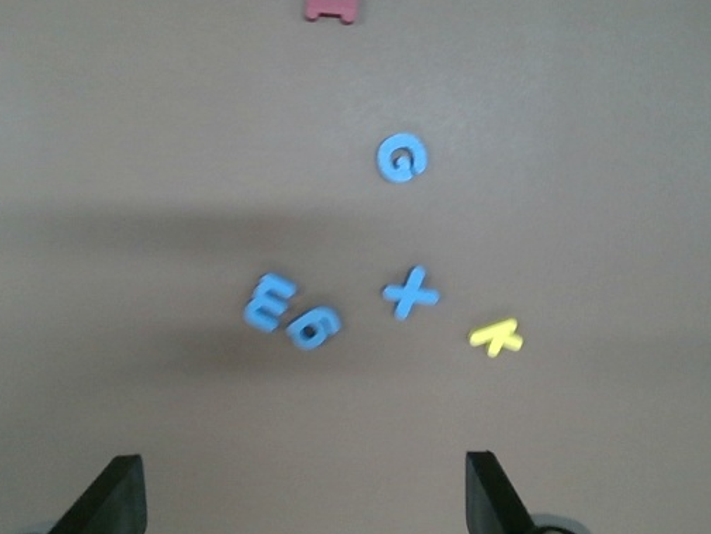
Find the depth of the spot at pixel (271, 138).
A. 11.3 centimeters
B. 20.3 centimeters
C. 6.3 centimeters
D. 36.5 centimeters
D
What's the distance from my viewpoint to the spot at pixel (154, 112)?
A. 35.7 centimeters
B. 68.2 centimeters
A
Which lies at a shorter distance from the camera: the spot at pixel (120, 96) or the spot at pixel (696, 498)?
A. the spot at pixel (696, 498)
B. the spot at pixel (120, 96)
B
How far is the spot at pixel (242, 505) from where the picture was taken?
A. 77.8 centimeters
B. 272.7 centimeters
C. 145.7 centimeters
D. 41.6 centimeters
D
